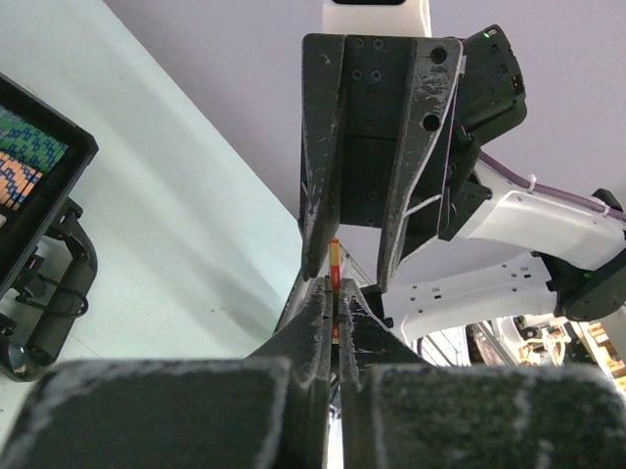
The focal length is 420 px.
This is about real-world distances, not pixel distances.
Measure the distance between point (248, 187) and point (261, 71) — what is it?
19.0cm

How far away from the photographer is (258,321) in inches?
22.26

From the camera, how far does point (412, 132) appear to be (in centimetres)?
18.6

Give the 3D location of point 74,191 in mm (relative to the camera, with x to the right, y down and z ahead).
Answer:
(-244, -45, 448)

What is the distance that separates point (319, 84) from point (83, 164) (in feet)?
0.983

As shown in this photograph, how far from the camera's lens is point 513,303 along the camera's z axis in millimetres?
458

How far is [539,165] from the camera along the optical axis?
686 millimetres

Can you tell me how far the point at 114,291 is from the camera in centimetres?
42.6

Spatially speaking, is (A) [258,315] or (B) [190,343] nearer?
(B) [190,343]

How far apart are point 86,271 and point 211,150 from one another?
0.330 m

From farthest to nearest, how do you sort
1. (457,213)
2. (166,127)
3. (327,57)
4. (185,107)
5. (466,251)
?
(466,251)
(185,107)
(166,127)
(457,213)
(327,57)

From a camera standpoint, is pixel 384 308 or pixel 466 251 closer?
pixel 384 308

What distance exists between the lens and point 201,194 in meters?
0.603

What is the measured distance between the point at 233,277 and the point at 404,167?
0.423 metres

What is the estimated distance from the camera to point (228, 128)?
0.759 meters

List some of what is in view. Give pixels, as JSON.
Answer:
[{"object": "chip", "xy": [335, 256]}]

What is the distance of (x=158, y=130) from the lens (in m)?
0.599

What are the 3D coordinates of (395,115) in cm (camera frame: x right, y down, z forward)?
(4.2, -6.1, 21.2)
